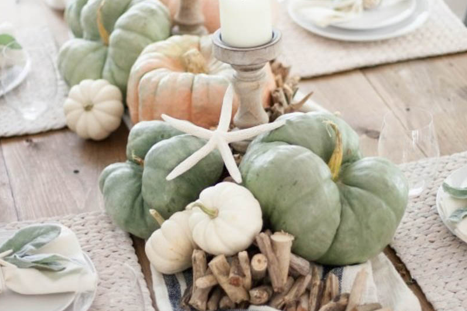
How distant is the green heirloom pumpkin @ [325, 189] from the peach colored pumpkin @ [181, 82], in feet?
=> ~1.2 ft
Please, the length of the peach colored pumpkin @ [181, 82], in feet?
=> About 0.8 ft, I think.
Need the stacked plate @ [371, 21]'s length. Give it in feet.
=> Somewhere around 0.8 ft.
